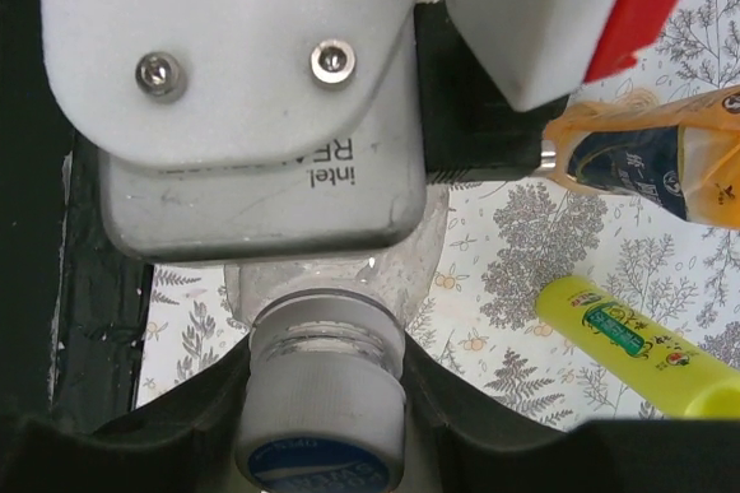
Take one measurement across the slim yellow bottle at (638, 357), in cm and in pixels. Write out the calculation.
True span: about 4.2 cm
Endpoints: (624, 381), (658, 324)
Span in pixels = sqrt((658 - 624)^2 + (381 - 324)^2) = 66 px
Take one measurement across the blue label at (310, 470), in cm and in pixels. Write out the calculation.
True span: about 2.4 cm
Endpoints: (250, 470), (387, 470)
Span in pixels = 387 - 250 = 137 px
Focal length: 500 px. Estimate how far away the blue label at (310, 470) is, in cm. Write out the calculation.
Depth = focal length * true span / span in pixels = 500 * 2.4 / 137 = 8.8 cm
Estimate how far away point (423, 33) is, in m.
0.061
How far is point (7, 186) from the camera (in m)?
0.369
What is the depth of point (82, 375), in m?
0.415
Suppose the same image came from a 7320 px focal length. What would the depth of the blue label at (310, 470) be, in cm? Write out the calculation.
Depth = focal length * true span / span in pixels = 7320 * 2.4 / 137 = 128.2 cm
